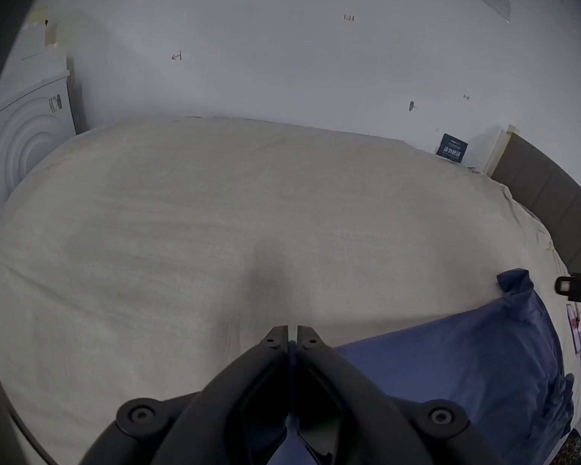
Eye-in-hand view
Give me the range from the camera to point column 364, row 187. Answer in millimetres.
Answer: 426
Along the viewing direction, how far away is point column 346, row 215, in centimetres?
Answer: 35
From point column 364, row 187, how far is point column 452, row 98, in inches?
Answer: 31
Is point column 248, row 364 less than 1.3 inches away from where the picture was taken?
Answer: Nope.
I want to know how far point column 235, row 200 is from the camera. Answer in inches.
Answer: 13
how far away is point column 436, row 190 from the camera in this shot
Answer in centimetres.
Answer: 49
